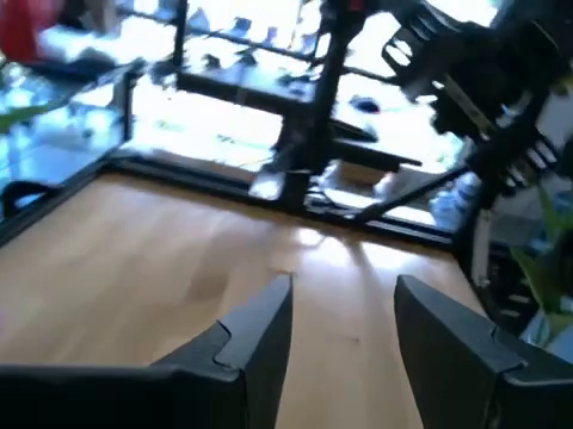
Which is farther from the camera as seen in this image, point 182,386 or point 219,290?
point 219,290

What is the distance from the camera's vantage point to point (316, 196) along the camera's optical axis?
2.624ft

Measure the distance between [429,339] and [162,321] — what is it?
42.9 centimetres

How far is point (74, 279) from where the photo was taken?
482 mm

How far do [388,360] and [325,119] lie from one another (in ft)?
1.347

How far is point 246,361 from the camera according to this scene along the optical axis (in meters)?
0.059

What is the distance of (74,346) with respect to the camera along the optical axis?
0.402 metres

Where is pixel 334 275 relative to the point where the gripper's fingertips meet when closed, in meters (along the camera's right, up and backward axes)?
(0.061, -0.078, -0.502)

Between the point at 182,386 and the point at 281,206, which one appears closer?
the point at 182,386

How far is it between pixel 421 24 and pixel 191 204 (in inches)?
19.68

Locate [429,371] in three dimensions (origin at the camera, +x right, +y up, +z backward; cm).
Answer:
(2.9, -3.2, -7.7)

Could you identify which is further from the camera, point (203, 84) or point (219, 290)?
point (203, 84)

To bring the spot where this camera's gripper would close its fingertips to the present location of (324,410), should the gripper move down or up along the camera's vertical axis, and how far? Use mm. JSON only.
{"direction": "down", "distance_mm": 185}

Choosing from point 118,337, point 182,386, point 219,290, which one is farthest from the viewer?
point 219,290

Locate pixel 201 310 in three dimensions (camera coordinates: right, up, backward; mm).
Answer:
(-105, -119, -485)

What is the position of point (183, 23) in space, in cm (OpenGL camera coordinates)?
(-26.9, 50.2, -103.0)

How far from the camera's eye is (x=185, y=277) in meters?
0.531

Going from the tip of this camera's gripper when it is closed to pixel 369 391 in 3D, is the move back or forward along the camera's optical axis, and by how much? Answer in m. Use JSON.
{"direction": "forward", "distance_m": 0.323}

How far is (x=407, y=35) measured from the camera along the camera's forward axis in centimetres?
32.0

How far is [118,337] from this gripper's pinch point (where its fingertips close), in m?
0.388

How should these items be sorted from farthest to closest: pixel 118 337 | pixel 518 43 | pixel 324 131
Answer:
pixel 324 131
pixel 118 337
pixel 518 43

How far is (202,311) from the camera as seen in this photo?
1.585 feet

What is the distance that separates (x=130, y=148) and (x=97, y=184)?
0.472 ft

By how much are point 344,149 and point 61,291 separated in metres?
0.792

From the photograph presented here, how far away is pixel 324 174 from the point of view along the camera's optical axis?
0.732 m

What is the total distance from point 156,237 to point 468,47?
0.478 m

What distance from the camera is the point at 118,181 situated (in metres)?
0.710
